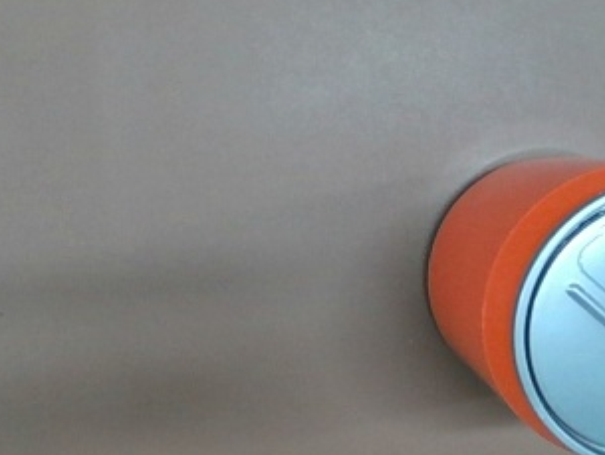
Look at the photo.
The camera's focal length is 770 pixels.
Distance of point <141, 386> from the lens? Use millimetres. About 622 mm
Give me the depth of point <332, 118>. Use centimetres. About 60 cm
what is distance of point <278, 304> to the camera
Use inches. About 24 in
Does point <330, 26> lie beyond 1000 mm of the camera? No
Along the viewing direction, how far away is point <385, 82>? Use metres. About 0.60 m
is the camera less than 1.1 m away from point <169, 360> Yes
